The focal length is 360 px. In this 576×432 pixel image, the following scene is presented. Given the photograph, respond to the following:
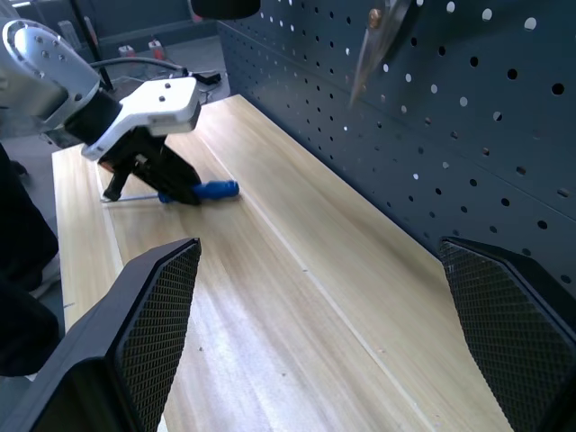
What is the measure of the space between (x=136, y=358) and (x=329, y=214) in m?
0.335

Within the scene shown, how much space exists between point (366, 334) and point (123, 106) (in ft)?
0.973

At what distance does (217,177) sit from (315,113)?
0.147m

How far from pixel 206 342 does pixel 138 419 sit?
9.32 inches

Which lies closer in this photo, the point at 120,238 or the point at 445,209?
the point at 445,209

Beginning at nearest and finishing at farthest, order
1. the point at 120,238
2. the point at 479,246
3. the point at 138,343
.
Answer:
the point at 138,343
the point at 479,246
the point at 120,238

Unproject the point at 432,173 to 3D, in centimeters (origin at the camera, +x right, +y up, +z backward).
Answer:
(12.8, 3.6, -30.2)

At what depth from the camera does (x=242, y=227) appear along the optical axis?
0.385 m

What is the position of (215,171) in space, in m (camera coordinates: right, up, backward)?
(-0.089, 0.058, -0.465)

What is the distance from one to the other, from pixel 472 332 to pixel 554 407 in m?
0.026

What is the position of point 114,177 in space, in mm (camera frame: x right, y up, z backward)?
(-177, 40, -370)

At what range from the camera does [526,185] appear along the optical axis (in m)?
0.230

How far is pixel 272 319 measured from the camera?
0.298 metres

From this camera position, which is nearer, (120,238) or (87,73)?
(87,73)

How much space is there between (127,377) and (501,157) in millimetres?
256

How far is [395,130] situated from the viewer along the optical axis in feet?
1.049

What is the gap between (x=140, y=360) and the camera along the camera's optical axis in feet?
0.212

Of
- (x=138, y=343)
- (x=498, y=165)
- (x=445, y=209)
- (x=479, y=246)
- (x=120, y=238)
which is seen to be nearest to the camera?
(x=138, y=343)

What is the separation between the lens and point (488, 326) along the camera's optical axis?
0.262 ft

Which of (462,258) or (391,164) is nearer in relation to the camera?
(462,258)

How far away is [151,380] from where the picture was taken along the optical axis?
68mm

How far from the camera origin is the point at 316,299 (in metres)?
0.310

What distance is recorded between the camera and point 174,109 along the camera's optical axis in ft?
1.022
